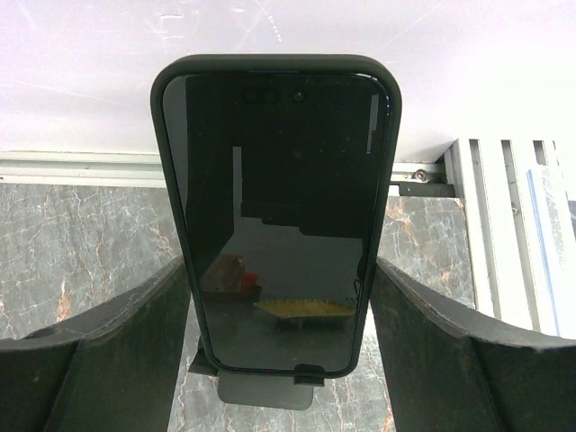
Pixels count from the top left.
distance from camera to the folding stand at column 261, row 391? 10.0 inches
distance from camera to the spot at column 256, row 346? 6.5 inches
distance from camera to the spot at column 211, row 291? 5.7 inches
distance from camera to the spot at column 306, row 380? 6.9 inches
distance from camera to the all-black phone at column 279, row 162? 4.2 inches
distance from camera to the spot at column 219, row 187? 4.5 inches
Compared with the spot at column 265, row 255, is the spot at column 422, row 265 farther from the camera? Yes
The spot at column 83, row 153 — depth? 13.9 inches
